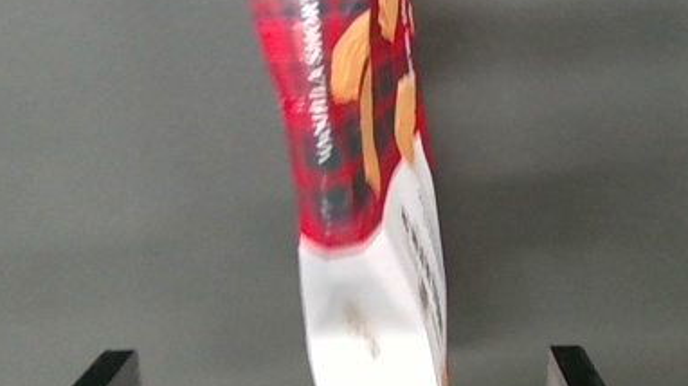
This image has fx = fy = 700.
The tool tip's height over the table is 15.0 cm.
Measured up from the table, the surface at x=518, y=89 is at 0.0 cm.
